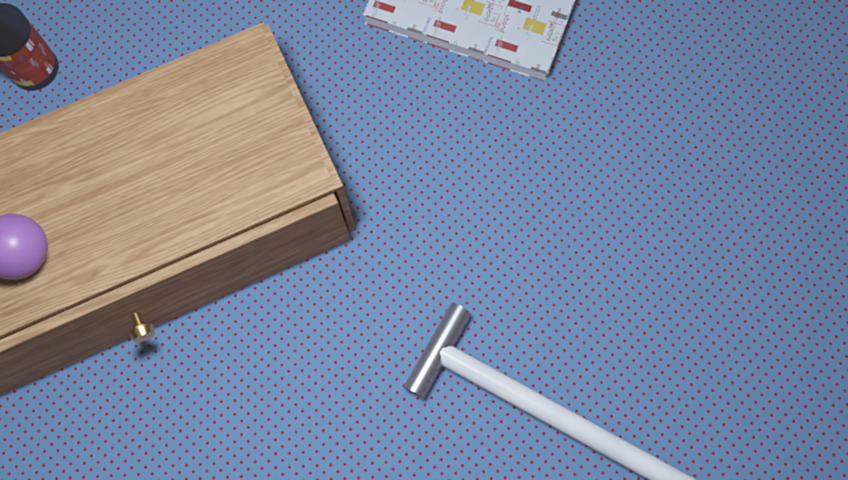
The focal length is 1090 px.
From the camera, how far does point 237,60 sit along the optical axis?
1.189 m

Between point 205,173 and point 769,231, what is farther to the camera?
point 769,231

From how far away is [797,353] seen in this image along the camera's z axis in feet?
4.029

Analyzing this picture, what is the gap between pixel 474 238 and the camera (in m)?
1.281

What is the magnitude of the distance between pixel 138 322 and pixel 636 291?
1.836ft

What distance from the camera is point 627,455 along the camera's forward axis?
1.177 metres

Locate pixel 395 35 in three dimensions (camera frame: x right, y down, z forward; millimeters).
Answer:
(-36, -255, 1362)

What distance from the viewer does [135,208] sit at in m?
1.143

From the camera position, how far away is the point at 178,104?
3.860ft

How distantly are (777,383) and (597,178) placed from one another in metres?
0.310

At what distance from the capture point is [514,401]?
1203mm

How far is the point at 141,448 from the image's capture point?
1223mm

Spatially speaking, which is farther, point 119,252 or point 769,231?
point 769,231

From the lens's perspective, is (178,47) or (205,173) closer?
(205,173)

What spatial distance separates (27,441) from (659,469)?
0.703 meters

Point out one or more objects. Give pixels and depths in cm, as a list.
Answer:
- hammer (525, 398): 119.9 cm

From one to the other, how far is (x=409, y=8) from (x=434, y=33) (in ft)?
0.153

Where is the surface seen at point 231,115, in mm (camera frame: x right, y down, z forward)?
(-207, -134, 1171)
